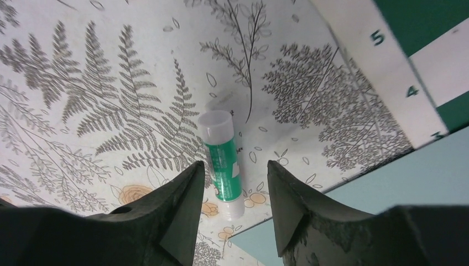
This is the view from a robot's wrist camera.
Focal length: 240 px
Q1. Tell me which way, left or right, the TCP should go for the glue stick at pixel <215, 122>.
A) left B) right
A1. A) left

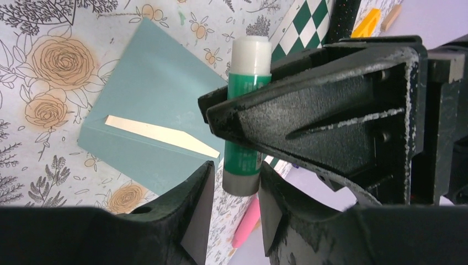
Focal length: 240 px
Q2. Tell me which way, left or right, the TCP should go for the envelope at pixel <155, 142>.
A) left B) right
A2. A) left

